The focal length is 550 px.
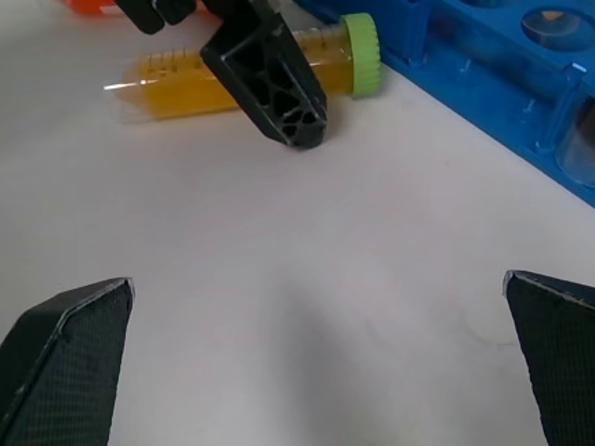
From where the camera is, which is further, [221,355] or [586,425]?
[221,355]

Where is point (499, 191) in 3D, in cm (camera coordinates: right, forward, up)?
(8.0, 22.1, 1.2)

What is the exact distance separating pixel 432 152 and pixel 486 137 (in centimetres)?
2.6

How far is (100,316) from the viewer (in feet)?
0.263

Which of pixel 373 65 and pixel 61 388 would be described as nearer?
pixel 61 388

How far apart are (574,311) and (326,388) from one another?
0.102m

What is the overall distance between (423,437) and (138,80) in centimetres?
17.5

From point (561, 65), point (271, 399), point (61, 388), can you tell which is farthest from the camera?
point (561, 65)

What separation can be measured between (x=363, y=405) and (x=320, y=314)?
0.112 ft

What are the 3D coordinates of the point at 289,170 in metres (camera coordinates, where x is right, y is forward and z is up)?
(-0.004, 0.226, 0.021)

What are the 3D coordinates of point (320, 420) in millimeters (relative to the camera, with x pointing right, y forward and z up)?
(7, 163, -60)

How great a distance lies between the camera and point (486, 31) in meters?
0.220

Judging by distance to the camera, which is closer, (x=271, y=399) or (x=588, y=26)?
(x=271, y=399)

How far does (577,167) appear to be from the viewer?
0.721ft

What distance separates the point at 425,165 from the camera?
0.753 ft

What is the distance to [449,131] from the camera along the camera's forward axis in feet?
0.792

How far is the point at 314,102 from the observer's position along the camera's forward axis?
0.694 ft

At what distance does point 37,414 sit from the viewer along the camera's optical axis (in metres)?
0.060

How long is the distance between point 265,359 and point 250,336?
1.0cm

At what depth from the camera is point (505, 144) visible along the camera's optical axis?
0.236m

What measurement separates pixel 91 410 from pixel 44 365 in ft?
0.054

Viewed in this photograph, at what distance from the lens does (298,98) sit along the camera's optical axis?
207 mm

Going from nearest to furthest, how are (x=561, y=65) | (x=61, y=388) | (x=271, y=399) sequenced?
1. (x=61, y=388)
2. (x=271, y=399)
3. (x=561, y=65)
